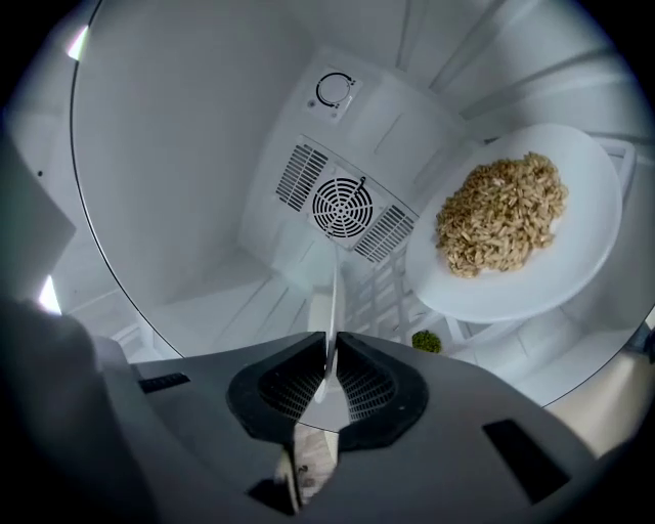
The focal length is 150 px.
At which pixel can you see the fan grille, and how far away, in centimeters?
(343, 204), 19.4 centimeters

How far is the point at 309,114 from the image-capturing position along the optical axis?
15.0 cm

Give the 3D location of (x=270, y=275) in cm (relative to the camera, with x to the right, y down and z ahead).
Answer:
(-10.8, 3.4, 28.0)

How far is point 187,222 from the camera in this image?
5.37 inches

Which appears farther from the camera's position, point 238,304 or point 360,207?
point 238,304

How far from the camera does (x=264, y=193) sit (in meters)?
0.219

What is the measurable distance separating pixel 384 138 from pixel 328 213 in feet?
0.383

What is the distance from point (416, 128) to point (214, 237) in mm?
299

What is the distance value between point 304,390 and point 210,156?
21.1 centimetres

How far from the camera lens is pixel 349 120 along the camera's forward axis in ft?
0.478

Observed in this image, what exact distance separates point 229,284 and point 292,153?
219mm

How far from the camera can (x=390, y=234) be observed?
0.679 ft

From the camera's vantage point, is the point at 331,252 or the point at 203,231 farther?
the point at 331,252

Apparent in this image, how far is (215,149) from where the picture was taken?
0.114 meters

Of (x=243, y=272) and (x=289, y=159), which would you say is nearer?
(x=289, y=159)

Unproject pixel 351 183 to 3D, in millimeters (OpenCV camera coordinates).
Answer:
(29, -92, 179)

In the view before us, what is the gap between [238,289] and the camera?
22.9 cm

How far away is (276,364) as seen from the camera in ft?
0.197
